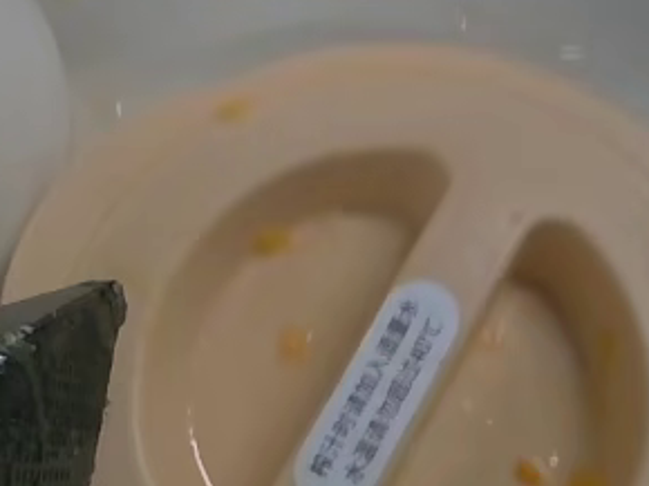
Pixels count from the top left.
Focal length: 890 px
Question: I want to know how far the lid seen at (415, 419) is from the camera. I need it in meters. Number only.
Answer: 0.125

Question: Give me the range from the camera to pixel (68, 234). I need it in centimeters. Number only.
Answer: 14.5

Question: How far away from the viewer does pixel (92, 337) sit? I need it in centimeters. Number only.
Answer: 9.2

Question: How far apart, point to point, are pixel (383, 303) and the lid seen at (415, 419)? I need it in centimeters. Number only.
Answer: 1.8

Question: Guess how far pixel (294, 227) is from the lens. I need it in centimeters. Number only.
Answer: 14.8

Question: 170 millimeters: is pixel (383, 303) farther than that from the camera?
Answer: no

